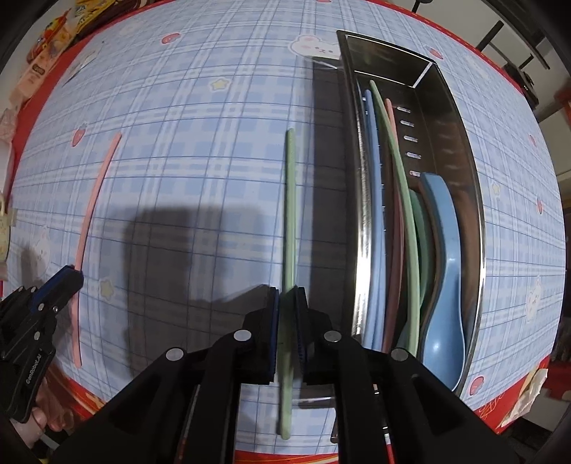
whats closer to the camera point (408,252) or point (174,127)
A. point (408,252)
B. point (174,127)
A. point (408,252)
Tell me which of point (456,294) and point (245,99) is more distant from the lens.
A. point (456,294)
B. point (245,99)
B. point (245,99)
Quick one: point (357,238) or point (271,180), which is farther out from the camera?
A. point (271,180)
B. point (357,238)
A. point (271,180)
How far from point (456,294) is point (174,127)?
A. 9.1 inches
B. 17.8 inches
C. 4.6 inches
A. 9.1 inches
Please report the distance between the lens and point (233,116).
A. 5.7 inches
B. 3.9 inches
A. 5.7 inches
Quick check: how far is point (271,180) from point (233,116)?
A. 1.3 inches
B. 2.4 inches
B. 2.4 inches
